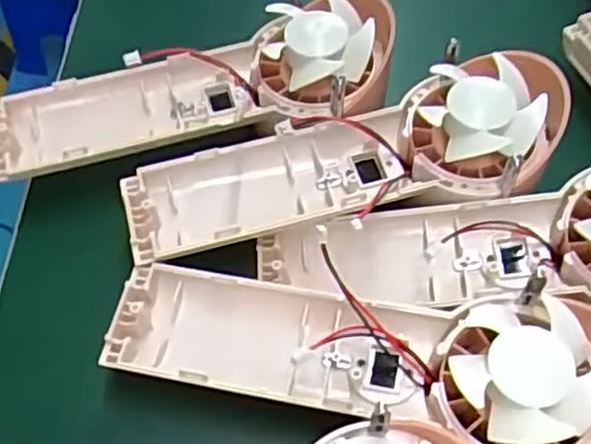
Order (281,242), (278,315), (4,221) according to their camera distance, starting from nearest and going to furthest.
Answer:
1. (278,315)
2. (281,242)
3. (4,221)

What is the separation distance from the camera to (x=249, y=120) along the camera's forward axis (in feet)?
0.988

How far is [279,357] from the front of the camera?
0.266 m

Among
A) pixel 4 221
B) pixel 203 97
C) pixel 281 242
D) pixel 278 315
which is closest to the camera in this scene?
pixel 278 315

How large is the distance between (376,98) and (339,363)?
11.7 cm

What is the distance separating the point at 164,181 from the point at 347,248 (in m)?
0.079

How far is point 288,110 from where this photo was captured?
0.299m

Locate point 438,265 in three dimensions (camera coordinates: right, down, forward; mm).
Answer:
(57, 17, 278)

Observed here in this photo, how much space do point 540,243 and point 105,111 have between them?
0.192 m

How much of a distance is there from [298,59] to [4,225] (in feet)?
3.370

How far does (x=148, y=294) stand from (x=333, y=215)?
7.7cm

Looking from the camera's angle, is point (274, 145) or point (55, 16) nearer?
point (274, 145)

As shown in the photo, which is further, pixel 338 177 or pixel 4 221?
pixel 4 221

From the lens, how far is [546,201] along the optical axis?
27.4 centimetres

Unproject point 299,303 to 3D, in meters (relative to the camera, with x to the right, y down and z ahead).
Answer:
(0.002, 0.030, 0.259)

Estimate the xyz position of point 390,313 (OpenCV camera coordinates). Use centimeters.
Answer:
(3.4, 3.3, 25.3)

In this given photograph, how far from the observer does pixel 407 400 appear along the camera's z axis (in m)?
0.245

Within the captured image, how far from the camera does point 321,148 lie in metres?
0.296

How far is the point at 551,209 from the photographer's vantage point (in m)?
0.275

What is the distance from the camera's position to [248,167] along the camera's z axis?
0.292m

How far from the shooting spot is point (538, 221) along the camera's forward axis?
0.275 metres

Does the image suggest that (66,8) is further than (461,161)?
Yes
